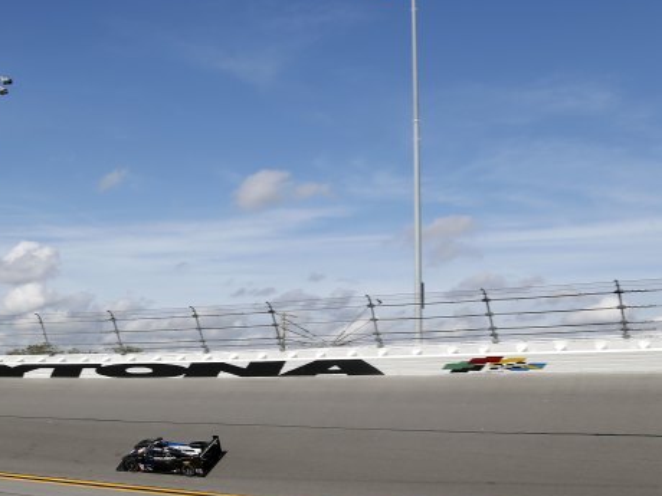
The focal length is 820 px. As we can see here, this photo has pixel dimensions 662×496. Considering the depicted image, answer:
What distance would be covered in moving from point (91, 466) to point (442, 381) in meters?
7.00

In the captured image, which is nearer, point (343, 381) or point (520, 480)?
point (520, 480)

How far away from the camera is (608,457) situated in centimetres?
1249

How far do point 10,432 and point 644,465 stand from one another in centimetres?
1289

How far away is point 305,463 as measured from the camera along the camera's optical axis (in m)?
14.1

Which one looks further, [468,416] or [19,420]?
[19,420]

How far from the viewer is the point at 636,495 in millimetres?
11518

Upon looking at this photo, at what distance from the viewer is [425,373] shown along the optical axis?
1733cm

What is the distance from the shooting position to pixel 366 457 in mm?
13879

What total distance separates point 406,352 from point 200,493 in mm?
6667

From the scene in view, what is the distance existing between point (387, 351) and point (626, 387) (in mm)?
5630

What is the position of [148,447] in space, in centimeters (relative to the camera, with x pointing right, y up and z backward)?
(-331, -364, -1481)

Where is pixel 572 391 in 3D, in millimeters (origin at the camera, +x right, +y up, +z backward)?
(4202, -2522, -14892)

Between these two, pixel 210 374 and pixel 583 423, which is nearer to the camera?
pixel 583 423

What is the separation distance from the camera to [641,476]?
11.9 metres

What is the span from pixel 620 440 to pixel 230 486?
616 centimetres

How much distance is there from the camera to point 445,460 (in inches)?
521

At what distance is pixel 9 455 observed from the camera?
16.6m

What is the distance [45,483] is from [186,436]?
2.94 metres

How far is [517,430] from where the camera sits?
13782mm

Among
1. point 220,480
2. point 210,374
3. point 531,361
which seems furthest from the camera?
point 210,374

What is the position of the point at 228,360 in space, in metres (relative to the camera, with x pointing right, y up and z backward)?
(-2.53, -2.75, -20.09)

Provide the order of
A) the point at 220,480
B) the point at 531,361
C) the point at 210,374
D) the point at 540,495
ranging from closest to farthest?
the point at 540,495 < the point at 220,480 < the point at 531,361 < the point at 210,374
